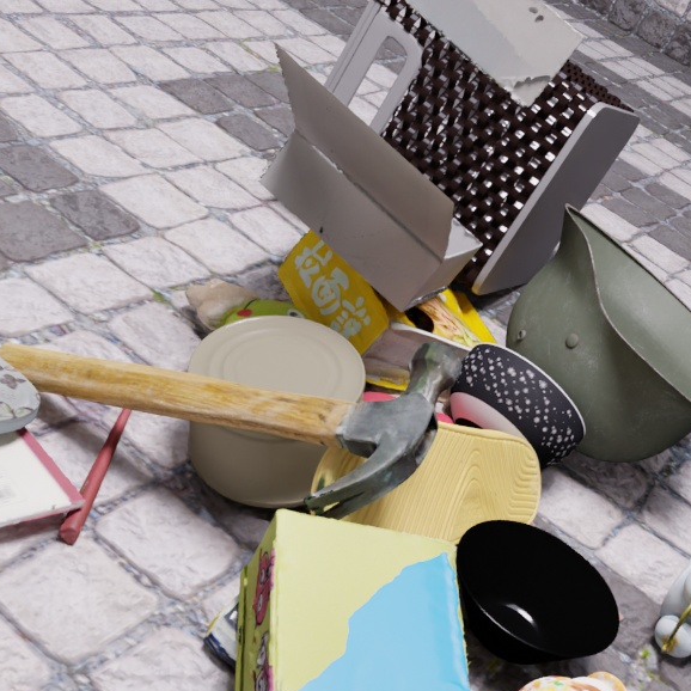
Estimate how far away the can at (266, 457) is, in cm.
78.8
